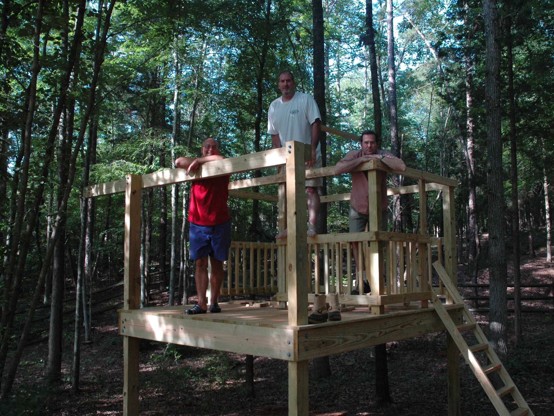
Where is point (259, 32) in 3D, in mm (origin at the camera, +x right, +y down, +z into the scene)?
(-457, -4648, 11686)

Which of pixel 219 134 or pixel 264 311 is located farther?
pixel 219 134

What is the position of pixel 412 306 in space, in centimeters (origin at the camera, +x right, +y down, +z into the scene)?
(154, 112, 500)

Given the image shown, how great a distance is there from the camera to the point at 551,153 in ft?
50.6

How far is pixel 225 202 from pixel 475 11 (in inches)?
335

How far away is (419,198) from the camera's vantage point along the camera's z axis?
4691 millimetres

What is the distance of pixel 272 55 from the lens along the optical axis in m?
12.7

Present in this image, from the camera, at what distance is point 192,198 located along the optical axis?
170 inches

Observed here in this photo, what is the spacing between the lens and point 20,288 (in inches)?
195

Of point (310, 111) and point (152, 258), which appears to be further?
point (152, 258)

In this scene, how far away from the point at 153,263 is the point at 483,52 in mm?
18206

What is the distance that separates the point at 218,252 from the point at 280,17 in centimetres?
1045

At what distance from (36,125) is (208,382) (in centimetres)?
620

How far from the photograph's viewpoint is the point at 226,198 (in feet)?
14.3

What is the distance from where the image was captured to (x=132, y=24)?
727 centimetres

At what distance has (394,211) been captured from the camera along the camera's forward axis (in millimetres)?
14103

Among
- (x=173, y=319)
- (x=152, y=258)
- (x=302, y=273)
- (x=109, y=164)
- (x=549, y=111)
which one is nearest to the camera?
(x=302, y=273)

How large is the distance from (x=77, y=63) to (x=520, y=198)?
23.4 m

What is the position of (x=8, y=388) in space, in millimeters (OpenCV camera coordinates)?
(-3231, 2172, 5289)

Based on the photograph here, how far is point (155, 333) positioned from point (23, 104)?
361 cm

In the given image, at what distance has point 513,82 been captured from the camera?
10788mm

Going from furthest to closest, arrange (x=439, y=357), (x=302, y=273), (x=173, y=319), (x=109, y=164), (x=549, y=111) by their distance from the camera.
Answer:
(x=109, y=164) > (x=549, y=111) > (x=439, y=357) > (x=173, y=319) > (x=302, y=273)

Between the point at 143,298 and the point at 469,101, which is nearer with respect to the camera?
the point at 143,298
